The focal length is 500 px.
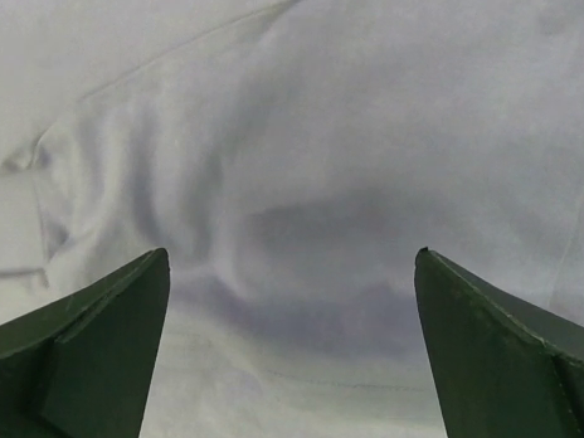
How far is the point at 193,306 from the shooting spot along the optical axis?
205 mm

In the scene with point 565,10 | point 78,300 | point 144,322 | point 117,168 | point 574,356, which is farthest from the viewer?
point 117,168

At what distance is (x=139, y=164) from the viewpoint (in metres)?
0.188

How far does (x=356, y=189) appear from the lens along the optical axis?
0.182 metres

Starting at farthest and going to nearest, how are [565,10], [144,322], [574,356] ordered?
1. [565,10]
2. [144,322]
3. [574,356]

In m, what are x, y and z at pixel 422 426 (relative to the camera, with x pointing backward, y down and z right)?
(-0.211, 0.088, 0.055)

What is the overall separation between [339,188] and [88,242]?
104 millimetres

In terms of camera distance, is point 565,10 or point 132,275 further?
point 565,10

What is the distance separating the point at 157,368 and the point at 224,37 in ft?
0.462

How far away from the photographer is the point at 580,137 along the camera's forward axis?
0.548 ft

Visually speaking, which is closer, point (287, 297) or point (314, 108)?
point (314, 108)

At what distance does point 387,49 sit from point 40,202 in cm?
14.6

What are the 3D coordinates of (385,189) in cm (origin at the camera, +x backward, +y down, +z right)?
(-18.1, -1.1, 3.4)

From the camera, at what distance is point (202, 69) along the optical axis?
0.174 m

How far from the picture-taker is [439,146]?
0.569 feet

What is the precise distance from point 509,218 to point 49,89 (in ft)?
0.577

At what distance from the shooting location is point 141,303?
0.123m

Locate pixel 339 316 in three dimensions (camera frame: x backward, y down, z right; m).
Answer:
(-0.199, 0.039, 0.019)

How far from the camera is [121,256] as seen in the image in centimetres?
20.2

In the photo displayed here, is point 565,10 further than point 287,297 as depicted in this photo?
No

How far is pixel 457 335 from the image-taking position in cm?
11.3

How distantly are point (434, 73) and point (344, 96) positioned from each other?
3.1 centimetres

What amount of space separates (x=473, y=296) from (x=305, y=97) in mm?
97
